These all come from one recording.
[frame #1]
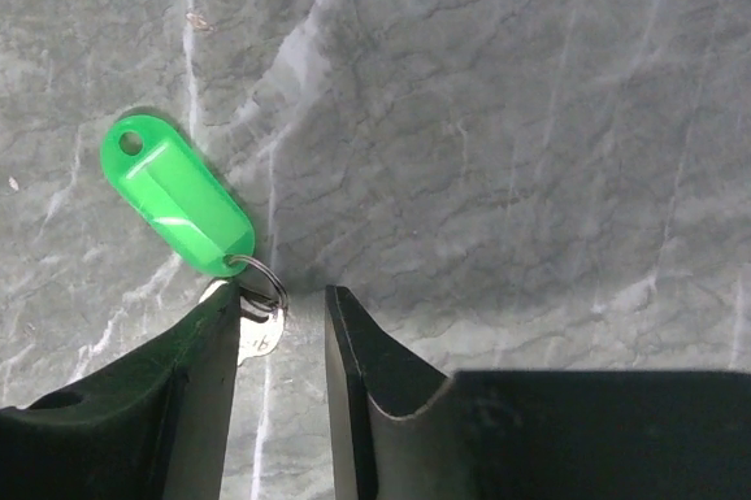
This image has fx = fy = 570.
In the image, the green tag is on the left.
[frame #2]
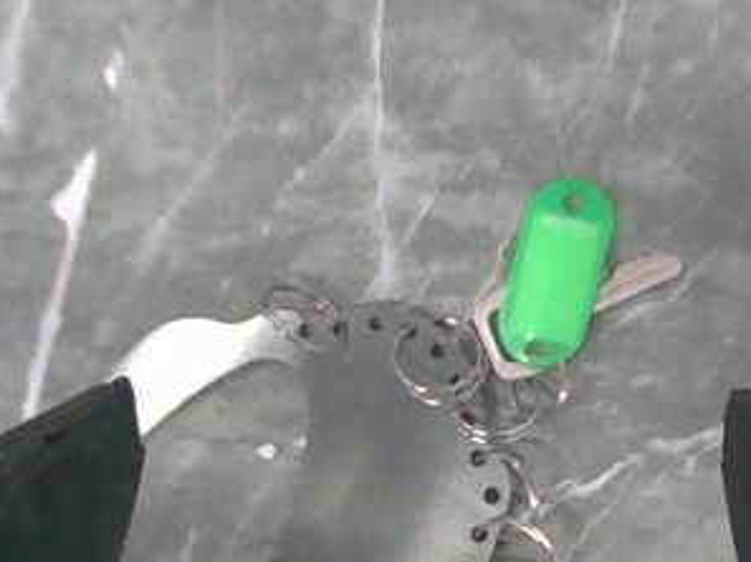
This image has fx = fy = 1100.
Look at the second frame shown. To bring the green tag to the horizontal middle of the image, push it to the left.
